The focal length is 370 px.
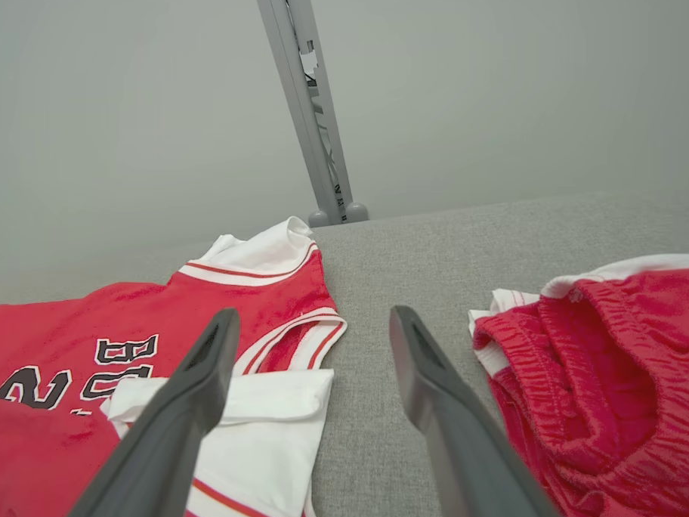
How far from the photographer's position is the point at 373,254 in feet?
1.140

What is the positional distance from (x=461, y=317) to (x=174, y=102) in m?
0.562

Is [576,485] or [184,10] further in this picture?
[184,10]

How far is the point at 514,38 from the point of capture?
19.63 inches

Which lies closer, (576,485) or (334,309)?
(576,485)

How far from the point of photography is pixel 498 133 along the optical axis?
0.583 meters

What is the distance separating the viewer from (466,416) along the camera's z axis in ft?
0.232

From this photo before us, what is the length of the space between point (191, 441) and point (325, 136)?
0.598 m

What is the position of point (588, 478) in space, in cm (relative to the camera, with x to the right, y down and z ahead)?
(9.2, 8.3, 14.7)

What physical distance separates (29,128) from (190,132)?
0.307 metres

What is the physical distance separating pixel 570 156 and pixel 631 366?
51.5cm

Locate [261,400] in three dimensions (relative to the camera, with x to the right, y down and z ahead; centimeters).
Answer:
(-4.8, 8.2, 21.3)

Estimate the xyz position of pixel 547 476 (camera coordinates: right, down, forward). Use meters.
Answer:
(0.086, 0.093, 0.165)

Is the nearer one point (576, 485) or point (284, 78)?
point (576, 485)

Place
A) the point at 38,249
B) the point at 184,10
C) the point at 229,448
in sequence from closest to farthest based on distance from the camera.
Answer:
the point at 229,448 → the point at 184,10 → the point at 38,249

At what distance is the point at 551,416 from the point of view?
0.170 m

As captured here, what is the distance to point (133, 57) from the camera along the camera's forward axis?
53.7 centimetres

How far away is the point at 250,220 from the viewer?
71.2 cm

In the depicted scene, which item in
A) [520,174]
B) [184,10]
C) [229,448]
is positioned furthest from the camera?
[520,174]

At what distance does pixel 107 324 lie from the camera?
31.5 cm

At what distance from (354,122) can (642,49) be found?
0.381 m

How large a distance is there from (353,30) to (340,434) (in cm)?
51.6

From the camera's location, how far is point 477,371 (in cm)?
22.4
